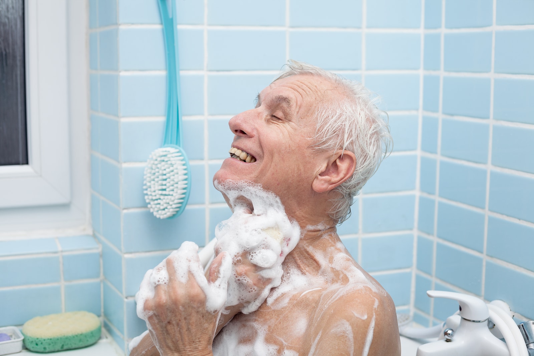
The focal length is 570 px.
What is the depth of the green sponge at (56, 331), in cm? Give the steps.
Endpoints: (23, 336), (100, 327)
Real size ≈ 21.3 cm
Size in pixels = √((100 − 23)² + (336 − 327)²) = 78 px
Depth = focal length × real size / size in pixels = 570 × 21.3 / 78 = 155.7 cm
